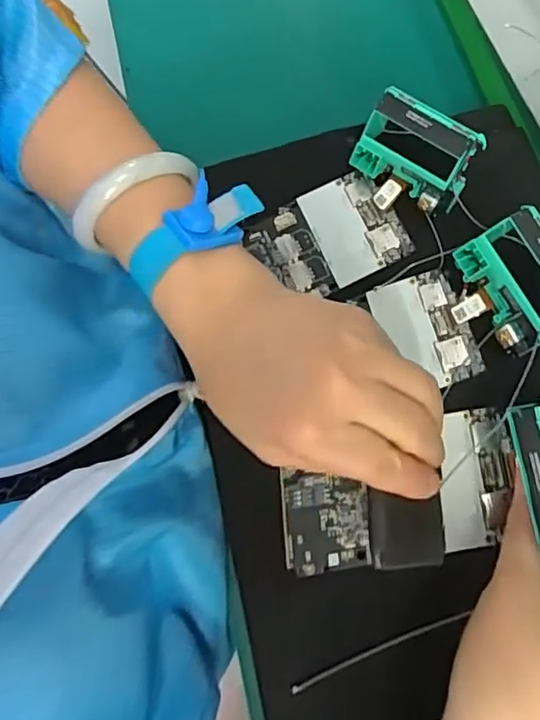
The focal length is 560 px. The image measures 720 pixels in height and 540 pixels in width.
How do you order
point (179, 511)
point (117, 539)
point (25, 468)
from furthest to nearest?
point (179, 511) > point (117, 539) > point (25, 468)

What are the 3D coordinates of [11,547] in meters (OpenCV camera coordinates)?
(-0.072, 0.047, 0.212)

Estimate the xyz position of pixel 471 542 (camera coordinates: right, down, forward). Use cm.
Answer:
(11.1, 8.8, 32.1)

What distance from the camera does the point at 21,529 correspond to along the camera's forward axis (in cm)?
21.6

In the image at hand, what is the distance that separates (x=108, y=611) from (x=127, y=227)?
0.541 feet

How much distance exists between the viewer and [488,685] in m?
0.261

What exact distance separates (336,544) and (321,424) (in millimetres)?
119

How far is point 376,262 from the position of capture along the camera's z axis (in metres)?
0.339

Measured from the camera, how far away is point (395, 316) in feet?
1.100

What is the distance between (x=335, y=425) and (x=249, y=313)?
0.213ft

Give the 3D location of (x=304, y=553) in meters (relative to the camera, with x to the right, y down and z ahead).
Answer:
(0.025, 0.090, 0.338)

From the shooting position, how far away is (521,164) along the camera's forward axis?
0.337 meters

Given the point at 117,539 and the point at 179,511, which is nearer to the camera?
the point at 117,539

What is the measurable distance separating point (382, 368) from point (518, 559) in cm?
10.8

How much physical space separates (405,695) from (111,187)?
29.3 cm

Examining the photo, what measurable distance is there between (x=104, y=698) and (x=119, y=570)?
42 mm

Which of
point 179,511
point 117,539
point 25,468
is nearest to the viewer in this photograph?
point 25,468

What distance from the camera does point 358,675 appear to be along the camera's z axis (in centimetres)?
34.6

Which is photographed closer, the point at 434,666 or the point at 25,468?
the point at 25,468

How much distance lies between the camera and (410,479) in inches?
10.63

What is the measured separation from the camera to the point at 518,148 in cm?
33.5

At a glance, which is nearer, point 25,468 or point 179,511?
point 25,468

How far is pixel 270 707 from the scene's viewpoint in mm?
357
